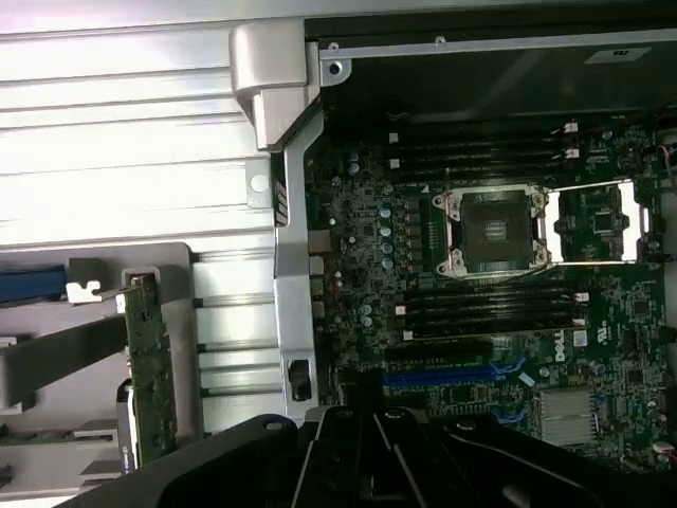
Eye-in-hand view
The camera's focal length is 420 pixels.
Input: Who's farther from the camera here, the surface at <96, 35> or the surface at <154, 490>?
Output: The surface at <96, 35>.
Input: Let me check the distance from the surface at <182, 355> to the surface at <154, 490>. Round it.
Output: About 31 centimetres.
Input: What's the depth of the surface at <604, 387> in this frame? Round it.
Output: About 35 centimetres.
